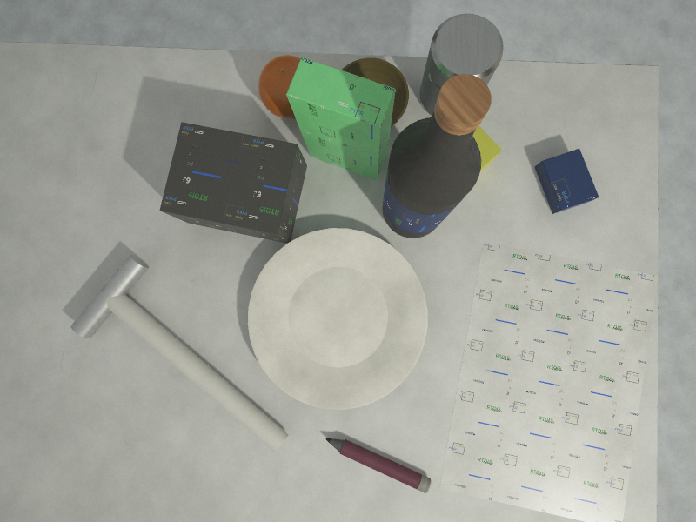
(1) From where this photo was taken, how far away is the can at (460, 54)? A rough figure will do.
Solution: 0.46 m
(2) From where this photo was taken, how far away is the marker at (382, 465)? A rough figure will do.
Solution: 0.51 m
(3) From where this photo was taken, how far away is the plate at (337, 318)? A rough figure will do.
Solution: 0.54 m
